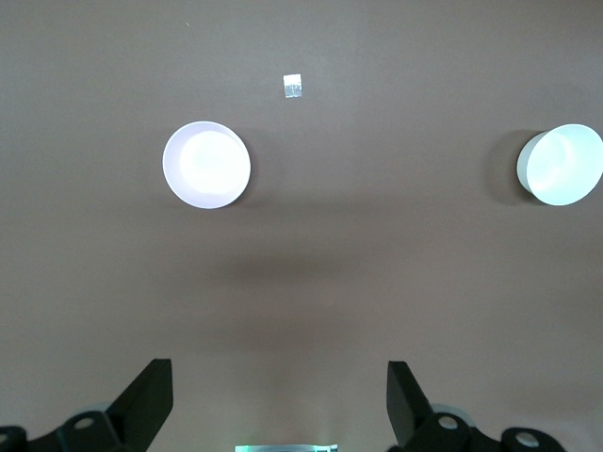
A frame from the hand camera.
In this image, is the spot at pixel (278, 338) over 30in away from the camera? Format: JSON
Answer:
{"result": false}
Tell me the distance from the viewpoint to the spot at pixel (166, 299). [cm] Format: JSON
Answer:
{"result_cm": 59.9}
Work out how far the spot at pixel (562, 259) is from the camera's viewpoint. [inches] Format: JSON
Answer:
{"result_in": 24.1}
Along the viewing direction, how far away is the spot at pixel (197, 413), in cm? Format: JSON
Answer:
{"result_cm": 65.9}
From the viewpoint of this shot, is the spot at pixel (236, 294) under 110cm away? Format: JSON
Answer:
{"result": true}
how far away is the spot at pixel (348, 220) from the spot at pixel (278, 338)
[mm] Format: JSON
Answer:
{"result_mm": 238}
